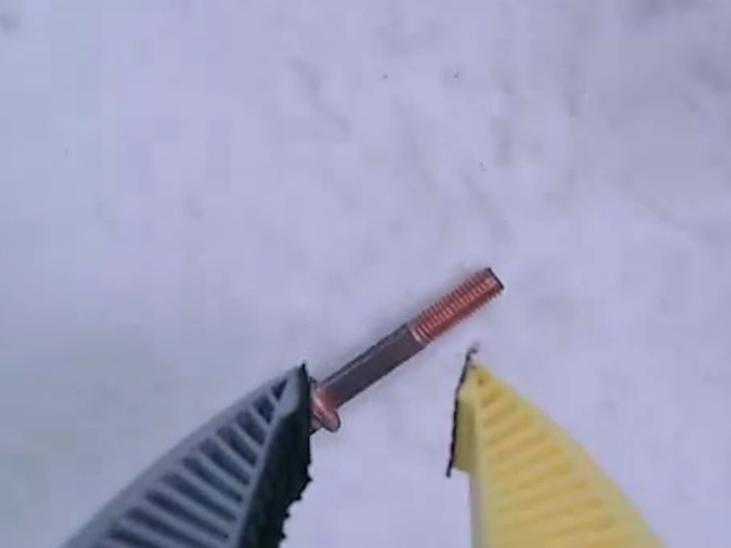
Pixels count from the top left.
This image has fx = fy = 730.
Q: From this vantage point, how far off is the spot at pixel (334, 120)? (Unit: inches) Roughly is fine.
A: 8 in.
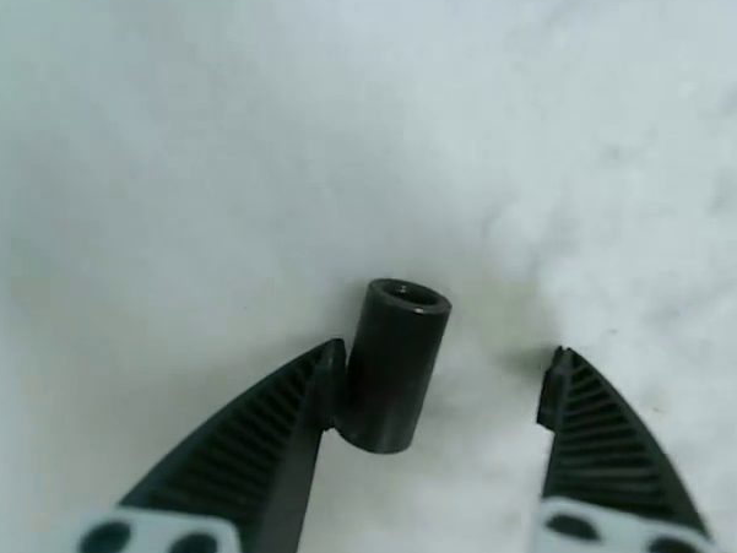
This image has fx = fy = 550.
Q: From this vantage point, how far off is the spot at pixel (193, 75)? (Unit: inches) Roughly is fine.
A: 5 in.
